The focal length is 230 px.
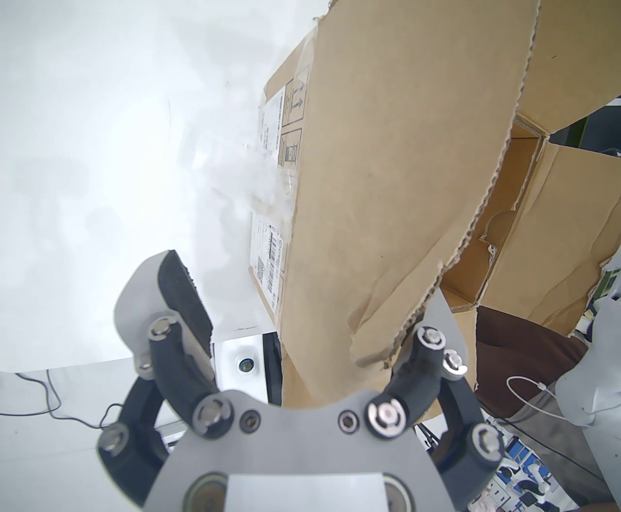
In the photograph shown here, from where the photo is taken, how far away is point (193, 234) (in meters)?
0.30

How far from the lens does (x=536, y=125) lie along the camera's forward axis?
0.798 ft

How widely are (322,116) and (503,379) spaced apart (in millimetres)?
935

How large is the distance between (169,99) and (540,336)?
3.468 ft

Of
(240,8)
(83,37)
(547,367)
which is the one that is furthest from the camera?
(547,367)

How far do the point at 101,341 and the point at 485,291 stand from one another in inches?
21.19

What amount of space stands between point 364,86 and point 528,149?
305 millimetres

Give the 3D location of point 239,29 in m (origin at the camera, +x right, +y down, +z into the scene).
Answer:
(-0.070, -0.258, 0.245)

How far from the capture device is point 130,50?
0.711 feet

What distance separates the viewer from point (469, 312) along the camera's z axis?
312mm

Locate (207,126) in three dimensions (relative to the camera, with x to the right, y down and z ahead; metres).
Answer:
(-0.111, -0.157, 0.269)

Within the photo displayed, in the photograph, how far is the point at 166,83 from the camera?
23.9 cm

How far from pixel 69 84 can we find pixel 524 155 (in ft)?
1.69

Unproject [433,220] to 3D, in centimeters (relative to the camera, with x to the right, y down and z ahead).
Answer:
(4.3, -1.3, 7.5)

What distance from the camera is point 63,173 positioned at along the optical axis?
0.756ft

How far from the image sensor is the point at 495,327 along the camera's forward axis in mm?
796

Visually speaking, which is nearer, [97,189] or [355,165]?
[355,165]

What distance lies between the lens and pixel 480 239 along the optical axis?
31.9 cm

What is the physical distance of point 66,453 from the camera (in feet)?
3.08

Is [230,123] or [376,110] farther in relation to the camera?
[230,123]

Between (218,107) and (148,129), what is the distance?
0.08 meters

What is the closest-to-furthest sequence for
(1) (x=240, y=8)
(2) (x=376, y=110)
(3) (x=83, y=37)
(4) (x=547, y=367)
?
1. (2) (x=376, y=110)
2. (3) (x=83, y=37)
3. (1) (x=240, y=8)
4. (4) (x=547, y=367)
